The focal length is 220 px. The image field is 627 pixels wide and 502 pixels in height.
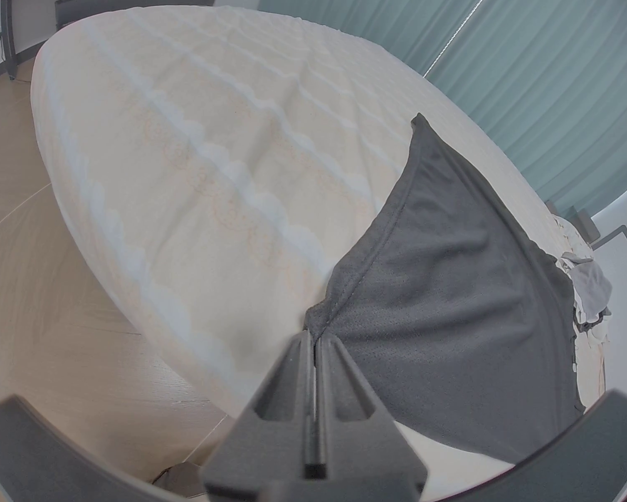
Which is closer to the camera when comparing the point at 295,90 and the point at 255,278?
the point at 255,278

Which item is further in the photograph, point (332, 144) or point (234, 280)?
point (332, 144)

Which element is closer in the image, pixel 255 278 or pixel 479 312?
pixel 255 278

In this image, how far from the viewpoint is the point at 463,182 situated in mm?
256

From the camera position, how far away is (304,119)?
0.181 m

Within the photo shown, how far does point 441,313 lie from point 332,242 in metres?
0.088

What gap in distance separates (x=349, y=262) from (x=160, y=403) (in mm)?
508

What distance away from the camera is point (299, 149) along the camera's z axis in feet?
0.521

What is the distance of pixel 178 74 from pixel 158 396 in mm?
547

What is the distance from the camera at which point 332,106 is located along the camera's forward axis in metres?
0.216

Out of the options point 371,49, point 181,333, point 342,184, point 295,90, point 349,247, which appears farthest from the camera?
point 371,49

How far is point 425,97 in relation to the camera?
19.93 inches

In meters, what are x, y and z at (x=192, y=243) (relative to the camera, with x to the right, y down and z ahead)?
(-0.061, -0.003, 0.100)

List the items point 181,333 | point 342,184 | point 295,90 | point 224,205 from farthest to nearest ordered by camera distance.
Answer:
point 295,90, point 342,184, point 224,205, point 181,333

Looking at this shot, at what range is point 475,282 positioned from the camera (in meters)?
0.161

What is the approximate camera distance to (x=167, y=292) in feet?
0.302

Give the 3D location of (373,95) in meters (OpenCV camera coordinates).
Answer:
(0.099, -0.252, 0.293)

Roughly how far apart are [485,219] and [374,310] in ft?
0.744

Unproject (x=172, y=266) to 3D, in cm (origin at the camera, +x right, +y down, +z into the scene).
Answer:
(-6.9, 0.9, 9.5)

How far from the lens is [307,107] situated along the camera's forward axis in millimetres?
193

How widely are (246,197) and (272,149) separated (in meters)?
0.051

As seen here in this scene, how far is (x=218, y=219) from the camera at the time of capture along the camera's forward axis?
10.9 cm

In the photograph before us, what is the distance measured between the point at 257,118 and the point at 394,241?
0.144 meters
